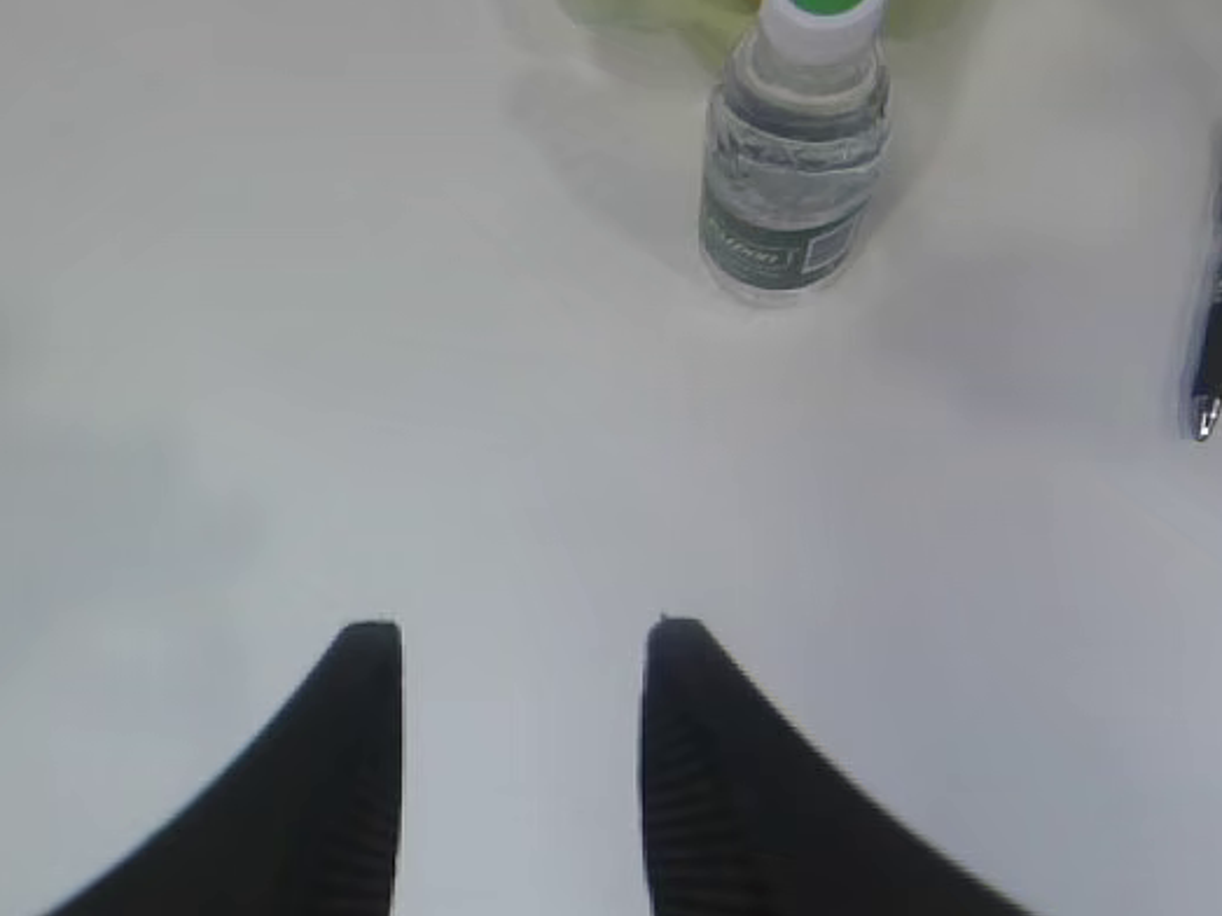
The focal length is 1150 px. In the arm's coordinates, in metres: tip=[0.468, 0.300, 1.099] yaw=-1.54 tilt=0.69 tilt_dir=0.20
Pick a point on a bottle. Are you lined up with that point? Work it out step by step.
Bottle: pixel (795, 134)
Going straight down, the gripper lands at: (622, 756)
Gap right in the picture ≈ 0.060 m
Gap up in the picture ≈ 0.177 m
Picture right, in the arm's axes = (cos(yaw), sin(yaw)) = (cos(-1.54), sin(-1.54)) = (0.031, -1.000)
Picture up, in the arm's axes = (-sin(yaw), cos(yaw)) = (1.000, 0.031)
Move = gap right * picture right + gap up * picture up = 0.060 * (0.031, -1.000) + 0.177 * (1.000, 0.031) = (0.179, -0.055) m
New position = tip + move = (0.468, 0.300) + (0.179, -0.055) = (0.647, 0.245) m
Length of the move = sqrt(0.179^2 + (-0.055)^2) = 0.187 m
Lined up (within 0.02 m)? 0.187 >= 0.02, so no
